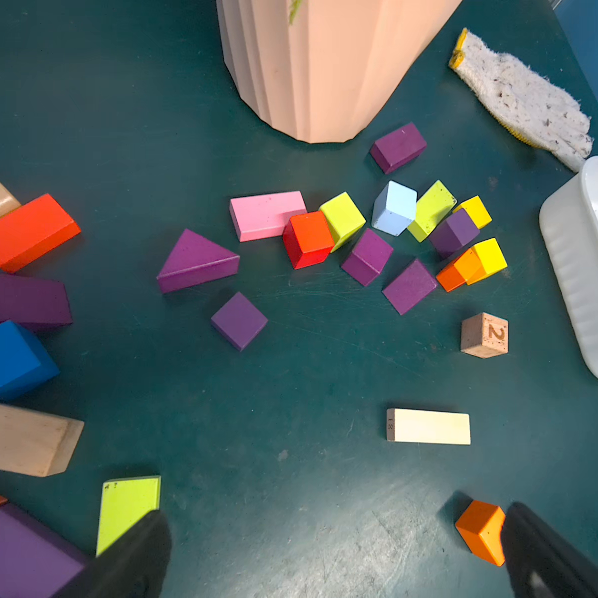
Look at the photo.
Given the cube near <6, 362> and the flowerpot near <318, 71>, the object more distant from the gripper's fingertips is the flowerpot.
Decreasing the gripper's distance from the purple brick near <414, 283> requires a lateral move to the right.
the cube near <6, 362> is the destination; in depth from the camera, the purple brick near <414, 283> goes closer
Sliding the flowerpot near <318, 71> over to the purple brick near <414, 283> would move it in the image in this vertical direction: down.
